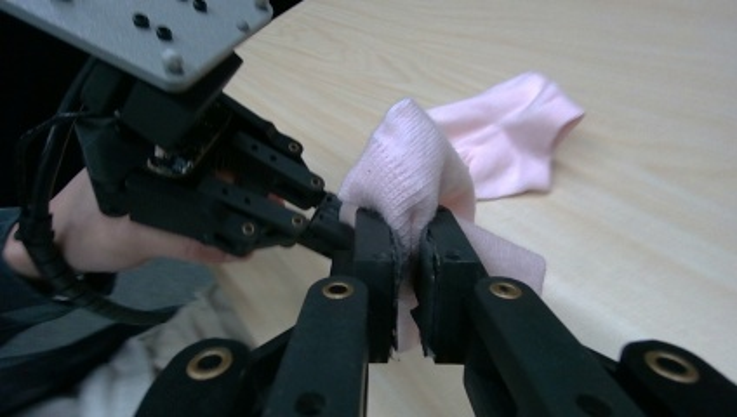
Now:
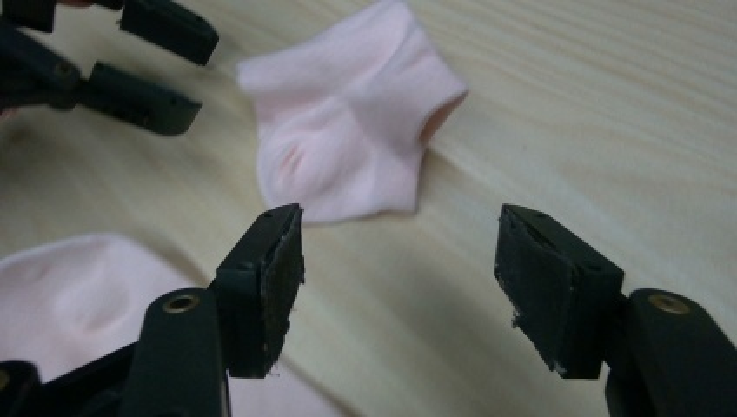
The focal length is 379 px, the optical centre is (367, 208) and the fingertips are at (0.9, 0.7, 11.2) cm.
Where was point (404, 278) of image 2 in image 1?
[544, 228]
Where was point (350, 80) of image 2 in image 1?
[504, 114]
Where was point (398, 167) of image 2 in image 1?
[536, 164]
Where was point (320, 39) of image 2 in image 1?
[485, 93]
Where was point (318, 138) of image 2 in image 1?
[481, 149]
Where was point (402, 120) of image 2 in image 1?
[541, 133]
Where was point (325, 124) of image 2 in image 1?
[486, 141]
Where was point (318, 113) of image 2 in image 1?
[481, 135]
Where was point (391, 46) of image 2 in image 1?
[534, 93]
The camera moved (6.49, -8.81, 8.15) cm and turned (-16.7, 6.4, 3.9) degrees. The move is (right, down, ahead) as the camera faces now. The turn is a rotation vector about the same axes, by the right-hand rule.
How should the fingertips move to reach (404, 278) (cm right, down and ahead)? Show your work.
Same point in image 1: (544, 228)
Lens distortion: small
Without the rotation = (544, 228) rotated by (16.7, -6.4, -3.9) degrees = (496, 107)
Parallax in y = 107 - 278 = -171 px
Pixels from centre = 107 - 208 = -101 px
Depth = (focal length · move down - pixels from centre · move ahead) / parallax = (379 · (-8.81) - (-101) · 8.15) / (-171) = (-3338.99 - (-823.15)) / (-171) = -2515.84 / (-171) = 14.7 cm
Right of the camera = (x - centre x) · depth / focal length = (404 - 367) · 14.7 / 379 = 1.4 cm
Down from the camera = (y - centre y) · depth / focal length = (278 - 208) · 14.7 / 379 = 2.7 cm
Offset = (right, down, depth) - fingertips = (1.4, 2.7, 14.7) - (0.9, 0.7, 11.2) = (0.5, 2.0, 3.5) cm
Would the fingertips close on that exact spot? no
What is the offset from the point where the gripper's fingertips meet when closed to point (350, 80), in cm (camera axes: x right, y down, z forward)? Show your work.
Same point in image 1: (504, 114)
Lens distortion: small
Without the rotation = (504, 114) rotated by (16.7, -6.4, -3.9) degrees = (461, -20)
Parallax in x = 461 - 350 = 111 px
Pixels from centre = 461 - 367 = 94 px
Depth = (focal length · move right - pixels from centre · move ahead) / parallax = (379 · 6.49 - 94 · 8.15) / 111 = (2459.71 - 766.1) / 111 = 1693.61 / 111 = 15.3 cm
Right of the camera = (x - centre x) · depth / focal length = (350 - 367) · 15.3 / 379 = -0.7 cm
Down from the camera = (y - centre y) · depth / focal length = (80 - 208) · 15.3 / 379 = -5.2 cm
Offset = (right, down, depth) - fingertips = (-0.7, -5.2, 15.3) - (0.9, 0.7, 11.2) = (-1.6, -5.9, 4.1) cm
Would the fingertips close on that exact spot? no
